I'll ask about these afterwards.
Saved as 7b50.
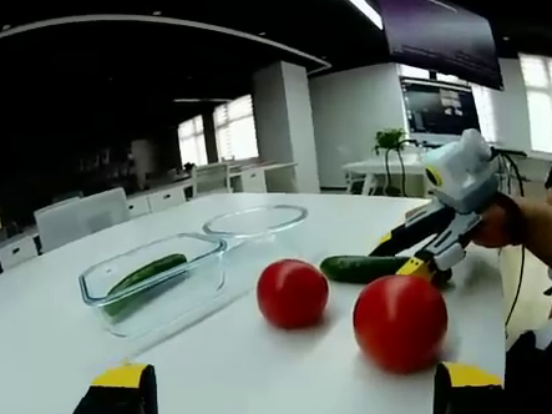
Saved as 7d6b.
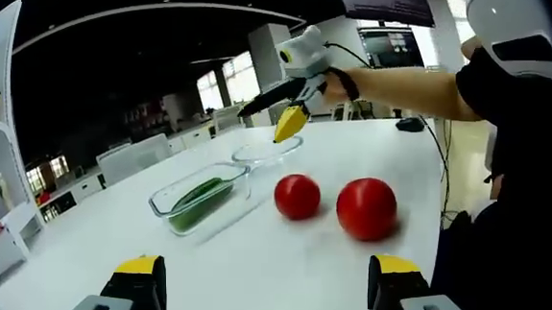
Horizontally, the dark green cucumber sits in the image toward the left.
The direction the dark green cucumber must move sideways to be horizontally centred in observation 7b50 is right.
